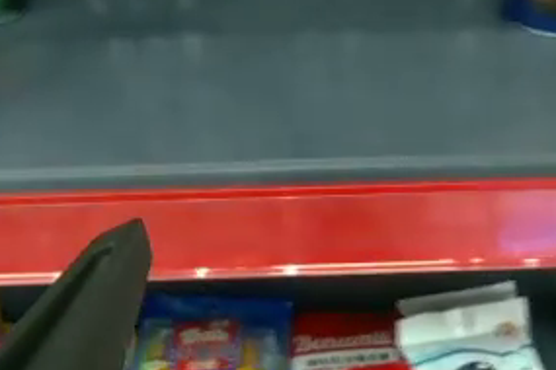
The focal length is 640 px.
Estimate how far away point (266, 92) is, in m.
0.331
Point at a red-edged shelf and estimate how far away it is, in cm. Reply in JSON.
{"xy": [315, 224], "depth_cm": 28.1}
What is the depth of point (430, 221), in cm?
28.1
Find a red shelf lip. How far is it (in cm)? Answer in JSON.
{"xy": [549, 224], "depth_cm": 28.1}
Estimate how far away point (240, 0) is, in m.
0.421
